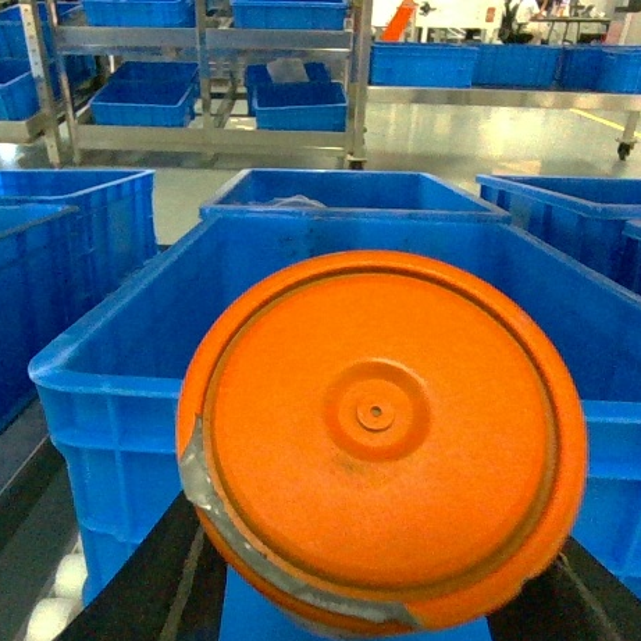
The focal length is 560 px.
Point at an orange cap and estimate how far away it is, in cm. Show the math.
Position in the image: (383, 427)
Edge pixels: (178, 442), (584, 442)
Span in the image = 584 − 178 = 406 px
True span ≈ 4.7 cm
Distance = focal length × true span / span in the image = 560 × 4.7 / 406 = 6.5 cm
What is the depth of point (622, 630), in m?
0.062
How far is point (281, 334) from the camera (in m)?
0.068
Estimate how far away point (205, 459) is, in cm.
6.5
